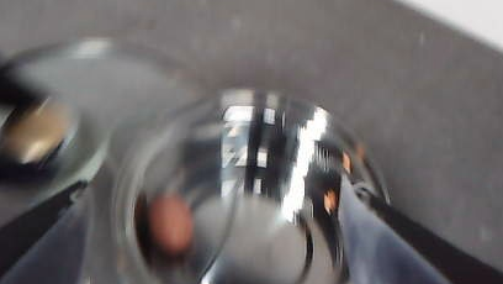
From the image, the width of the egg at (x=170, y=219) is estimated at 3.9 cm.
